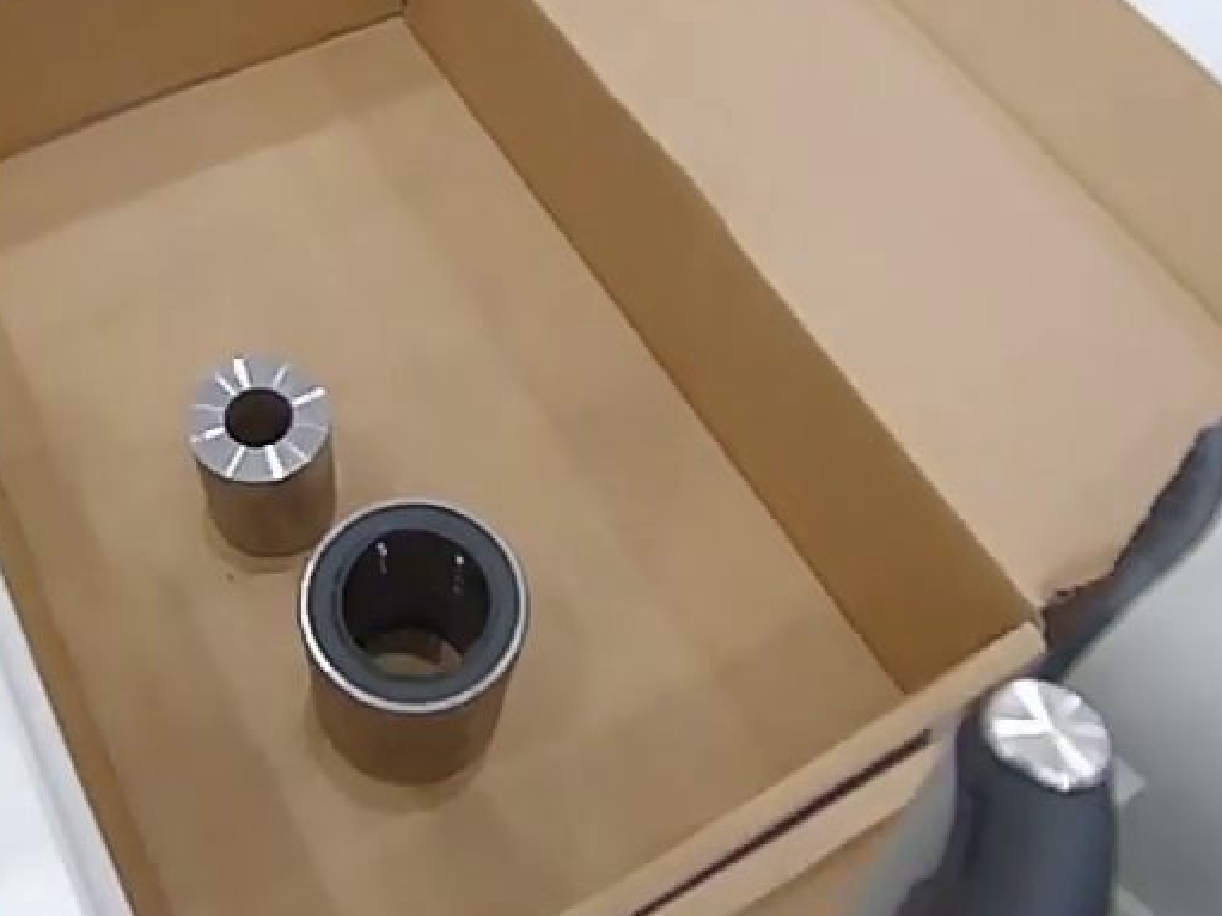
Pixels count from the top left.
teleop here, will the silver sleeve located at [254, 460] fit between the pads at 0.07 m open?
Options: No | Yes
Yes
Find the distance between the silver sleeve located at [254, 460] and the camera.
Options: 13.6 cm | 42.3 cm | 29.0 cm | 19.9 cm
29.0 cm
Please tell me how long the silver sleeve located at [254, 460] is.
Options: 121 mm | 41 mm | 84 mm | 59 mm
59 mm
